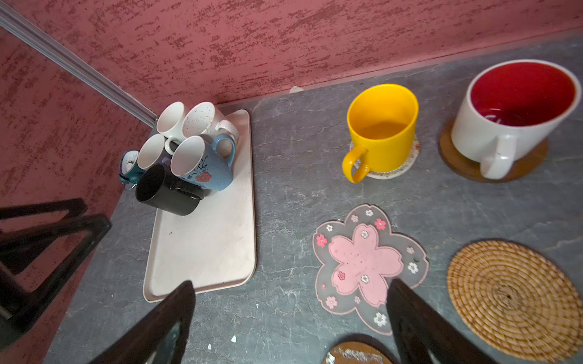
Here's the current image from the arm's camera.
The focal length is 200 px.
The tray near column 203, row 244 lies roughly 0.37 metres from the fingertips.
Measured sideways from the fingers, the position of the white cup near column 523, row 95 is 0.28 metres to the right.
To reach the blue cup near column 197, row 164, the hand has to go left.
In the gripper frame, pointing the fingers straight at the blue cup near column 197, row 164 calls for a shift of 0.16 metres to the left and 0.06 metres down.
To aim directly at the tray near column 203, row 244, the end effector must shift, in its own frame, down.
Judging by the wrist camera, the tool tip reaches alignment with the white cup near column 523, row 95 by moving up.
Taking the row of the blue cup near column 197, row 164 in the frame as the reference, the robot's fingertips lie below it.
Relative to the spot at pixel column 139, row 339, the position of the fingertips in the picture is higher.
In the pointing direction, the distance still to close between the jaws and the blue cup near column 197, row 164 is 0.27 metres.
